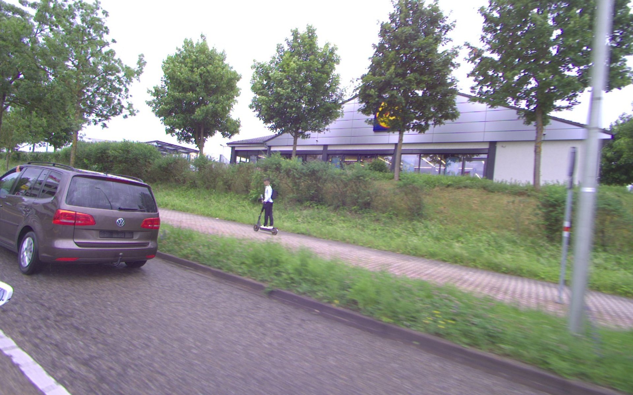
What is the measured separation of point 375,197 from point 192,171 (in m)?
14.1

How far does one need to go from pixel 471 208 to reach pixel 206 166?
1599 centimetres

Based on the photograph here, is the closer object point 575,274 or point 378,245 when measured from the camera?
point 575,274

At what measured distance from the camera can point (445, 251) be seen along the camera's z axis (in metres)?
10.7

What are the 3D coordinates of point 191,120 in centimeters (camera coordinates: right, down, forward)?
(-1062, -692, 2724)

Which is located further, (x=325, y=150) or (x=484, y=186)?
(x=325, y=150)

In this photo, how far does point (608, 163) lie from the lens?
82.2ft

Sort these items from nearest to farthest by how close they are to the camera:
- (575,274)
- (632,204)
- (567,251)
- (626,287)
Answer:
(575,274)
(626,287)
(567,251)
(632,204)

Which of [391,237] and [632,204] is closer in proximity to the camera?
[391,237]

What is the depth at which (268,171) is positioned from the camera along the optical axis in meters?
18.9

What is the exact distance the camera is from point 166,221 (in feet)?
17.0

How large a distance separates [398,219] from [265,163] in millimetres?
8070

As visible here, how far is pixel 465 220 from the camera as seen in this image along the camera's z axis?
13576 millimetres

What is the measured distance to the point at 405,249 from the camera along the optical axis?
11259 millimetres

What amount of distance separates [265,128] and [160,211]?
59.5 ft

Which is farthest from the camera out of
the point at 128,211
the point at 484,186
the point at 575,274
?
the point at 484,186

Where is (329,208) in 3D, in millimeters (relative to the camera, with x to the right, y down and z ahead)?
(566, 101, 16378)

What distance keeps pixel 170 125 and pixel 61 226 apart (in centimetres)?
2342

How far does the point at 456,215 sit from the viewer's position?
13995 millimetres

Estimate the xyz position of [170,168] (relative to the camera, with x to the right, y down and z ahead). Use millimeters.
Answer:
(-10475, -2611, 23157)

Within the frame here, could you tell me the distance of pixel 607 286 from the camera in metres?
8.38

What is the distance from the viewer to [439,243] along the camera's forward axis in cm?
1251

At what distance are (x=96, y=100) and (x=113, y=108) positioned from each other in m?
0.66
